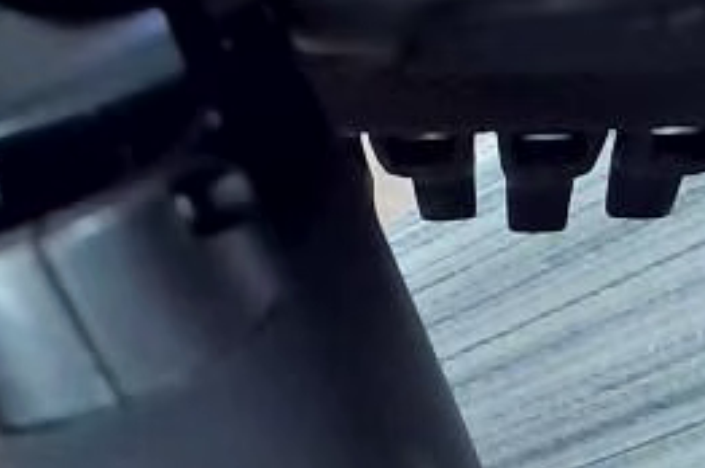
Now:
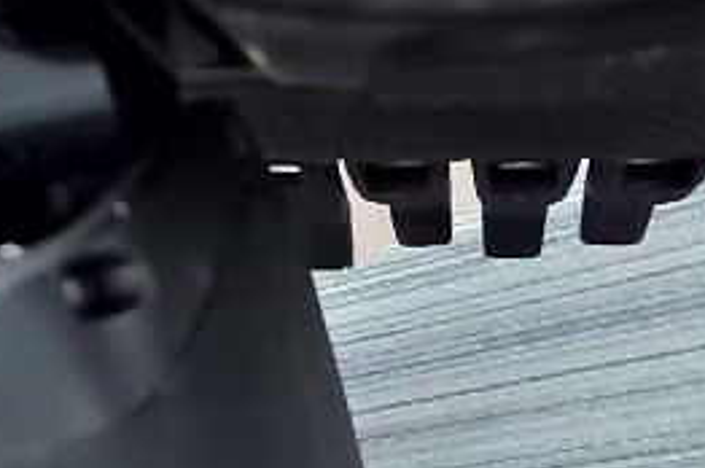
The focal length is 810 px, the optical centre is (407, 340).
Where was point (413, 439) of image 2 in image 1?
[501, 376]
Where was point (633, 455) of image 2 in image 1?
out of view
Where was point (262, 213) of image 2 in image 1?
on the gripper
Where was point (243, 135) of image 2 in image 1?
on the gripper
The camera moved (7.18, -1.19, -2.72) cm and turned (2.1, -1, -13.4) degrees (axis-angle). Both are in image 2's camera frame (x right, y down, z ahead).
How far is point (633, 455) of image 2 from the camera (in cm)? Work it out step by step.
Same point in image 1: out of view, so can't triangulate
Depth by eye ≈ 59.9 cm
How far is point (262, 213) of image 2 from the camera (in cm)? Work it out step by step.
Same point in image 1: it moves with the camera, so can't triangulate
Depth by eye ≈ 6.2 cm
